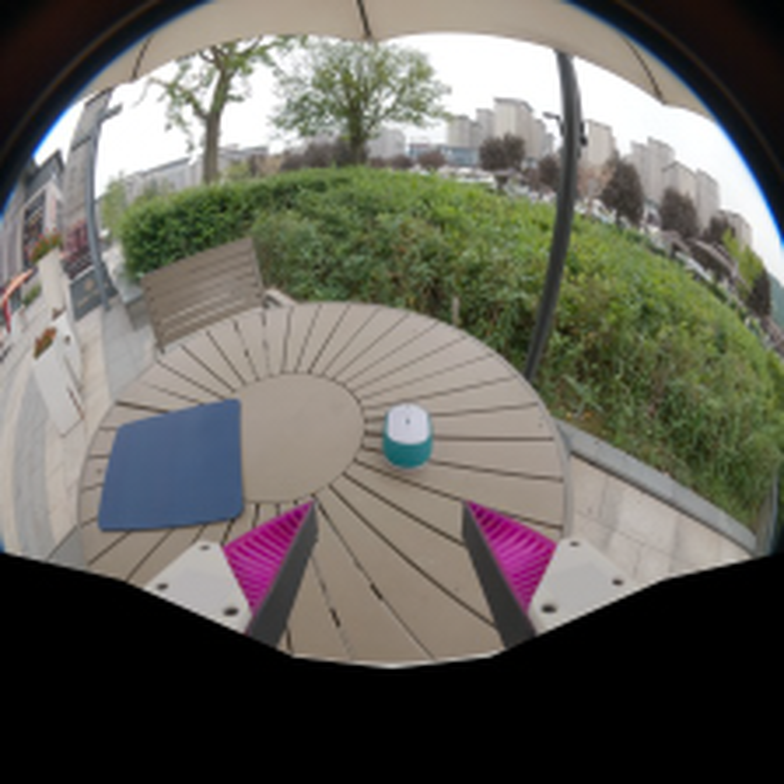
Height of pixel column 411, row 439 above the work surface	3 cm
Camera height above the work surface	30 cm
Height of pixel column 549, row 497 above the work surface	0 cm
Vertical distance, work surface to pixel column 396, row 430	3 cm
